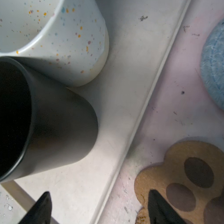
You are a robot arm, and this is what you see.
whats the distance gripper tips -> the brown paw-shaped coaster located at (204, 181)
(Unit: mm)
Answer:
98
